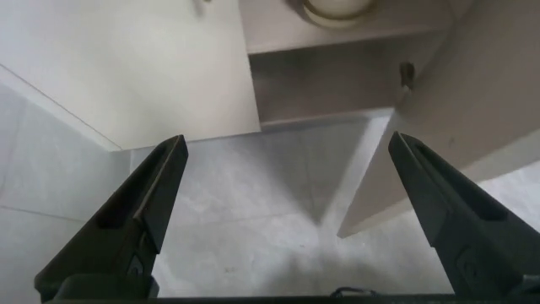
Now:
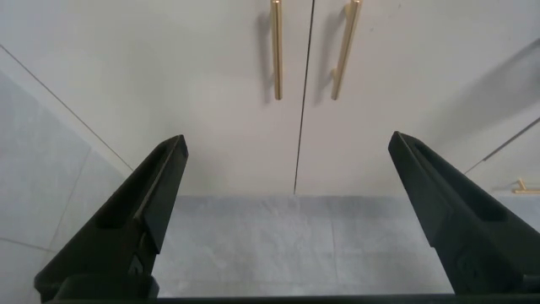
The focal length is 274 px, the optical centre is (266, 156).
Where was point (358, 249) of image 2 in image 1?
[331, 177]
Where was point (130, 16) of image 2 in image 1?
out of view
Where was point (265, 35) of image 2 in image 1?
out of view
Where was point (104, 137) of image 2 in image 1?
[35, 81]
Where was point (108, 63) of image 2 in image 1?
out of view
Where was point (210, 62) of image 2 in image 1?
out of view
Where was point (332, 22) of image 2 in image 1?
out of view
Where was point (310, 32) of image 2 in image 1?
out of view
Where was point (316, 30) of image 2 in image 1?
out of view
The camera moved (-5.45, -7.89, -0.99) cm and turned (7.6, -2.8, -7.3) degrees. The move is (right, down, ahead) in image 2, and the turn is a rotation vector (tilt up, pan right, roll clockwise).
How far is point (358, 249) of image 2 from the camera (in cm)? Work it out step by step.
Same point in image 1: (331, 177)
Lens distortion: small
Without the rotation = (331, 177) rotated by (-7.6, 2.8, 7.3) degrees = (341, 224)
Shift in y = 224 - 249 = -25 px
Pixels from centre = 224 - 156 = 68 px
Depth = (focal length · move down - pixels from centre · move ahead) / shift = (274 · (-7.89) - 68 · (-0.99)) / (-25) = (-2161.86 - (-67.32)) / (-25) = -2094.54 / (-25) = 83.8 cm
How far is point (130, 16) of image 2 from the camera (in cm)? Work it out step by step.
Same point in image 1: out of view, so can't triangulate
Depth by eye ≈ 31.0 cm
